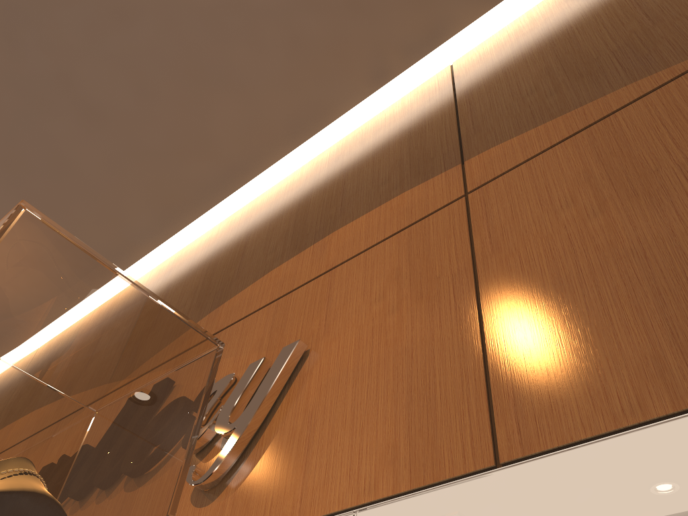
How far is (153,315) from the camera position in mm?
960

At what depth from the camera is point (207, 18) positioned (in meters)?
1.99

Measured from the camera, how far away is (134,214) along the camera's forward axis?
2.61 m

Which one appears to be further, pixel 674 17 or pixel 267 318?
pixel 267 318

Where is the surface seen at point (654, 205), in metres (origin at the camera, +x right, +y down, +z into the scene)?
(0.57, -0.10, 1.10)

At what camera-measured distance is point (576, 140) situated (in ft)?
4.49

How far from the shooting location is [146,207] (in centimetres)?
258

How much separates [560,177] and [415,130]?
0.71m

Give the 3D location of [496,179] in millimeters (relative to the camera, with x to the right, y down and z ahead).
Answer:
(378, -196, 1482)

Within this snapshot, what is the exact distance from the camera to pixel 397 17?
194cm

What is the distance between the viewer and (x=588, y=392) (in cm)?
96

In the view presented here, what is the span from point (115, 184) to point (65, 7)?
0.73 m

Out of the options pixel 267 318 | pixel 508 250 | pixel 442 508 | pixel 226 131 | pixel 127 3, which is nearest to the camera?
pixel 442 508

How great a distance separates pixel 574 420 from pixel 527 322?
0.76 ft

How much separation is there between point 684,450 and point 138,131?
2106mm

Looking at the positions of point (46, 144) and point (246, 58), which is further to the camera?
point (46, 144)

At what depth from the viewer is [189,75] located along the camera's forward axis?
214cm

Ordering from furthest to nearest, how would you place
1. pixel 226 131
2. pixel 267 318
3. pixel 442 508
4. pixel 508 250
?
pixel 226 131 → pixel 267 318 → pixel 508 250 → pixel 442 508

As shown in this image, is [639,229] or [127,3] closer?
[639,229]

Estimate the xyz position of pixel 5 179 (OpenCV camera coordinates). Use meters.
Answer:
(-1.44, -0.33, 2.54)

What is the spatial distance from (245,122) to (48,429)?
5.49 ft

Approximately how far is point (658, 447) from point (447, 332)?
1.60ft

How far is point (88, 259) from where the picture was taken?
0.91 metres
